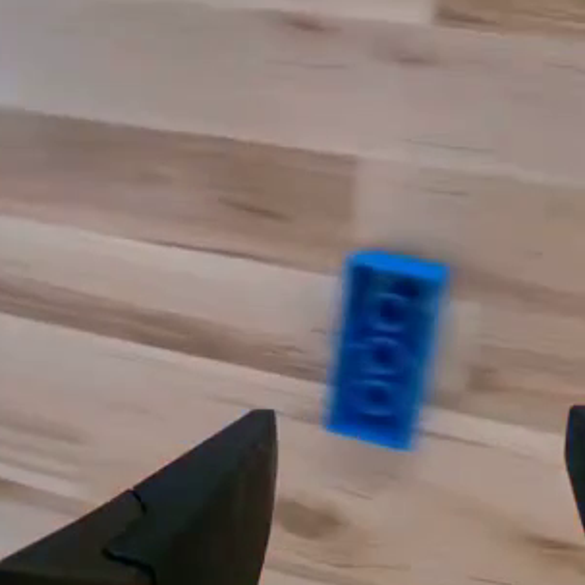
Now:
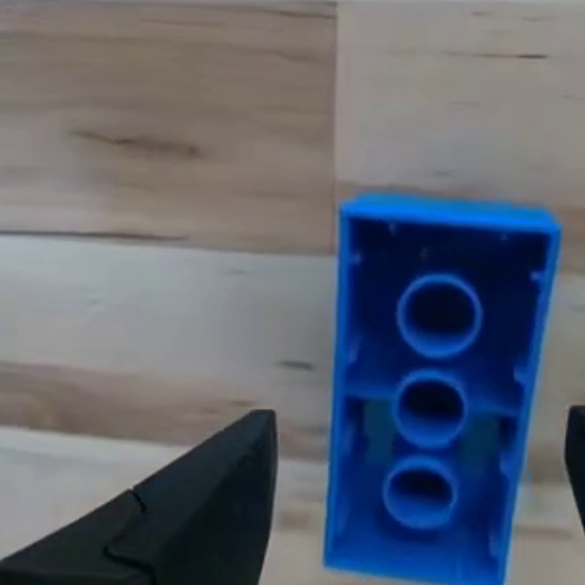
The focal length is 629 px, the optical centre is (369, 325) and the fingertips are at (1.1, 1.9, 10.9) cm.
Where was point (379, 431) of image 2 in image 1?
[354, 365]
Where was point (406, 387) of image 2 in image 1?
[368, 344]
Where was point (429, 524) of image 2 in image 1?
[380, 414]
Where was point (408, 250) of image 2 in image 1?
[378, 280]
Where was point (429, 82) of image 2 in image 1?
[404, 199]
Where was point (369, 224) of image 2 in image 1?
[363, 267]
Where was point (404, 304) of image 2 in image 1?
[371, 305]
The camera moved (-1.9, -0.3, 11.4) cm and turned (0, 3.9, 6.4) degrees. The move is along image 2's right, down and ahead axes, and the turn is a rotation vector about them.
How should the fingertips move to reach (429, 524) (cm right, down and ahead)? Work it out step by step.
In image 1: (380, 414)
Lens distortion: small
With the camera's turn undone = (380, 414) rotated by (0, -3.9, -6.4) degrees = (347, 415)
Parallax in y = 415 - 524 = -109 px
Pixels from centre = 415 - 325 = 90 px
Depth = (focal length × move down - pixels from centre × move ahead) / parallax = (629 × (-0.3) - 90 × 11.4) / (-109) = (-188.7 - 1026) / (-109) = -1214.7 / (-109) = 11.1 cm
Right of the camera = (x - centre x) × depth / focal length = (429 - 369) × 11.1 / 629 = 1.1 cm
Down from the camera = (y - centre y) × depth / focal length = (524 - 325) × 11.1 / 629 = 3.5 cm
From the fingertips = (right, down, depth) - fingertips = (1.1, 3.5, 11.1) - (1.1, 1.9, 10.9) = (0.0, 1.6, 0.2) cm
Between the fingers? maybe
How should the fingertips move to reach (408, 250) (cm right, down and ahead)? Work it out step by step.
In image 1: (378, 280)
Lens distortion: small
With the camera's turn undone = (378, 280) rotated by (0, -3.9, -6.4) degrees = (330, 282)
Parallax in x = 330 - 408 = -78 px
Pixels from centre = 330 - 369 = -39 px
Depth = (focal length × move right - pixels from centre × move ahead) / parallax = (629 × (-1.9) - (-39) × 11.4) / (-78) = (-1195.1 - (-444.6)) / (-78) = -750.5 / (-78) = 9.6 cm
Right of the camera = (x - centre x) × depth / focal length = (408 - 369) × 9.6 / 629 = 0.6 cm
Down from the camera = (y - centre y) × depth / focal length = (250 - 325) × 9.6 / 629 = -1.1 cm
From the fingertips = (right, down, depth) - fingertips = (0.6, -1.1, 9.6) - (1.1, 1.9, 10.9) = (-0.5, -3.0, -1.3) cm
Between the fingers? no
